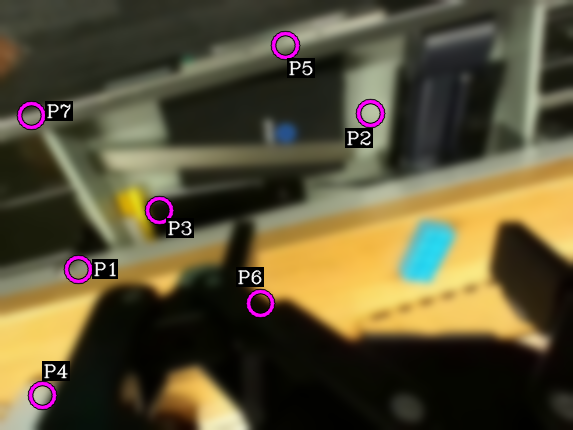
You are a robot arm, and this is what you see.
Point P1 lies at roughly 49.8 cm from the camera.
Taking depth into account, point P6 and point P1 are 46.2 cm apart.
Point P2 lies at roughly 55.0 cm from the camera.
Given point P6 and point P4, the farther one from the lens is point P4.
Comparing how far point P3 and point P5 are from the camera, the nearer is point P5.
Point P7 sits 45.6 cm from the camera.
